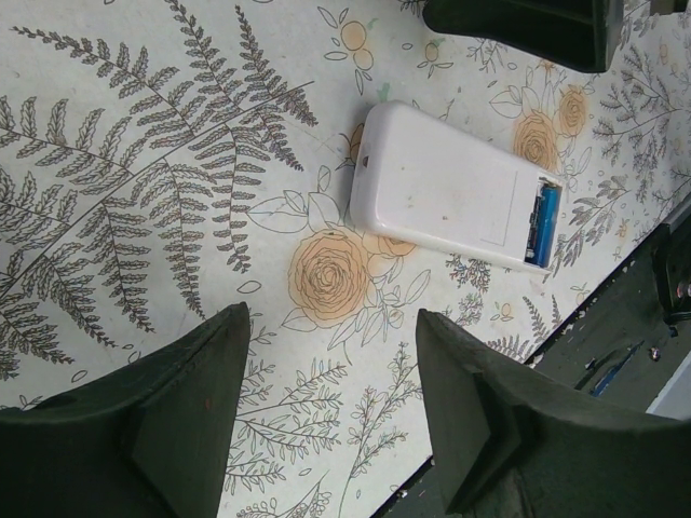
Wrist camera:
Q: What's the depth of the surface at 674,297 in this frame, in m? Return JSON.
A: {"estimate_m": 0.351}
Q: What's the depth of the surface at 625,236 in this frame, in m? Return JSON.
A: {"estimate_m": 0.323}
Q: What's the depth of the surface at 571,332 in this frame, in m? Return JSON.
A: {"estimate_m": 0.295}
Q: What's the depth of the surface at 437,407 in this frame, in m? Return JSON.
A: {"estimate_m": 0.119}
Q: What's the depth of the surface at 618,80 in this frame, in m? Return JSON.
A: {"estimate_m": 0.301}
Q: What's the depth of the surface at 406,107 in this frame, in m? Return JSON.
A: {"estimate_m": 0.187}
